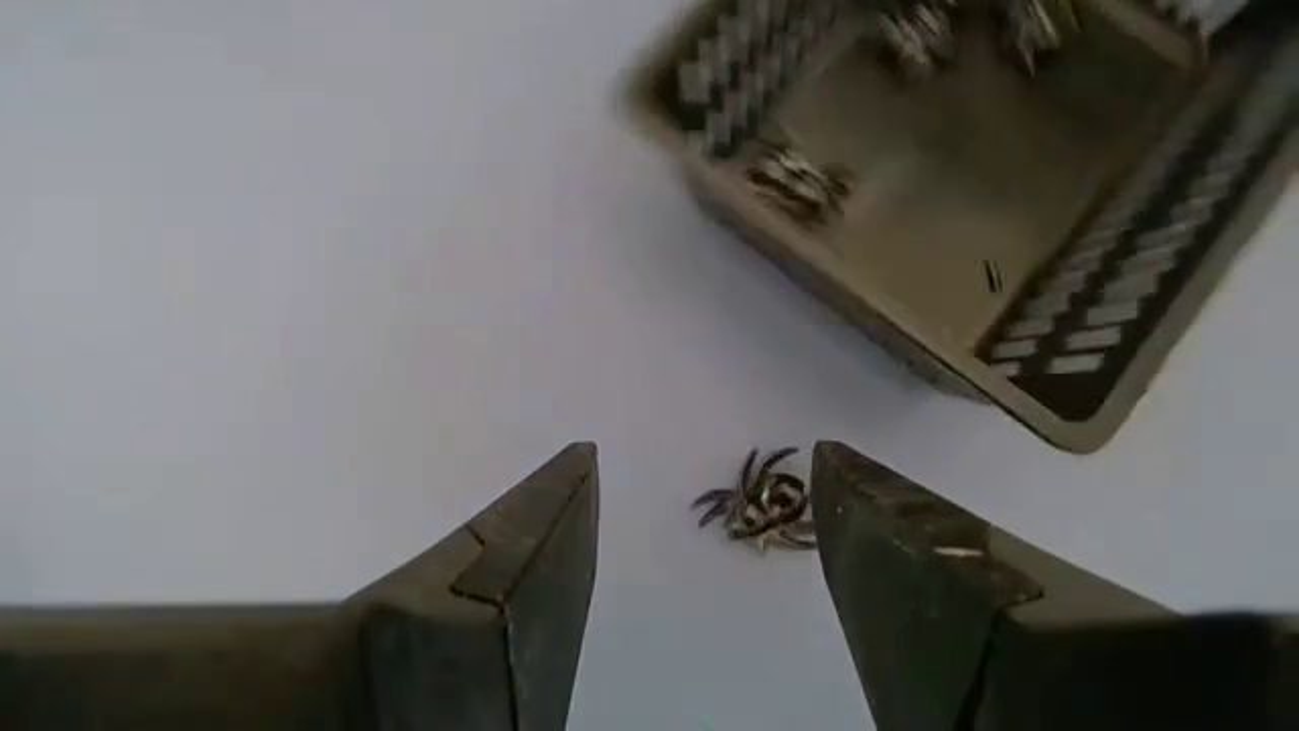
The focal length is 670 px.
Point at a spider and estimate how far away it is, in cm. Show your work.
Location: (764, 504)
Opposite edges: (744, 465), (758, 549)
Size in pixels = sqrt((758 - 744)^2 + (549 - 465)^2) = 85 px
True size: about 2.2 cm
Depth = focal length * true size / size in pixels = 670 * 2.2 / 85 = 17.3 cm
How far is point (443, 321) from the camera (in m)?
0.183
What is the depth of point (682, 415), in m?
0.176
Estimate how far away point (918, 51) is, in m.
0.187
